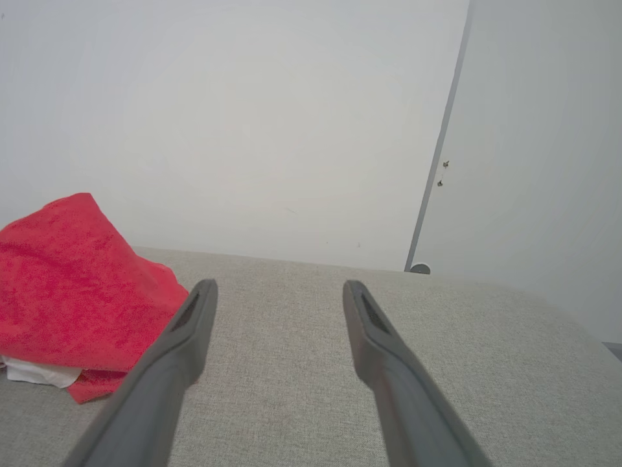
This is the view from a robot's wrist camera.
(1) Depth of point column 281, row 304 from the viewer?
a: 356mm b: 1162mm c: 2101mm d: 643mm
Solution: a
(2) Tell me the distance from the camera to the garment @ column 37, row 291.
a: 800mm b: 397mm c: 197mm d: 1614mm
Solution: c
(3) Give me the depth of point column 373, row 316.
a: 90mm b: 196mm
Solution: a
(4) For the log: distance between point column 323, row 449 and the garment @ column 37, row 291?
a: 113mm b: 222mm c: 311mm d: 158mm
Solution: b
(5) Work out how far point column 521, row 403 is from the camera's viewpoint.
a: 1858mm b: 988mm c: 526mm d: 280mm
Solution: d
